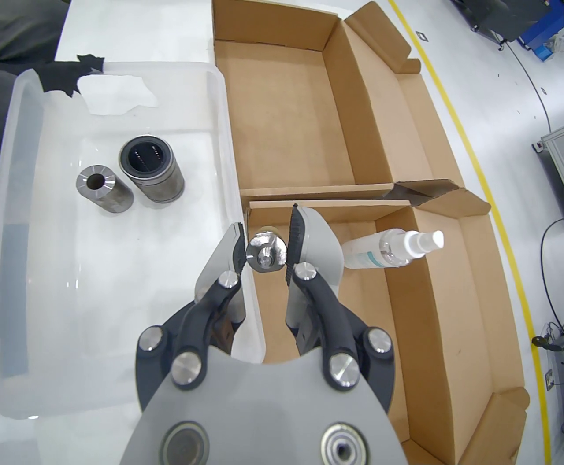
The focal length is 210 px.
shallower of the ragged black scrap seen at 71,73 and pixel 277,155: ragged black scrap seen at 71,73
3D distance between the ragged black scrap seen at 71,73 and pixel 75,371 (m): 0.31
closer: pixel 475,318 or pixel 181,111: pixel 181,111
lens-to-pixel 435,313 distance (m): 0.24
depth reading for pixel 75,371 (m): 0.21
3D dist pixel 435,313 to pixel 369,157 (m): 0.22
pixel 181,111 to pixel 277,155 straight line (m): 0.14
